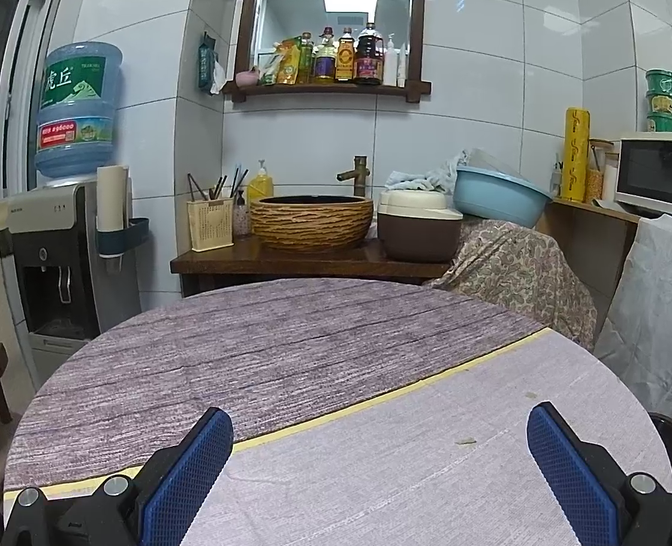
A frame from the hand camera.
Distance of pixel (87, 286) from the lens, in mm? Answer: 815 mm
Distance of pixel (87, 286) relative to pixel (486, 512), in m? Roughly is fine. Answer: 0.99 m
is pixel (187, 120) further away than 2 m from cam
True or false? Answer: False
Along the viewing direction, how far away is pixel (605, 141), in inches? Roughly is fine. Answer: 39 in
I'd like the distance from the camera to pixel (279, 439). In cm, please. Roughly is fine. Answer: 32 cm
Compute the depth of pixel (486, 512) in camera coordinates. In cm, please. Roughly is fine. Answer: 22 cm
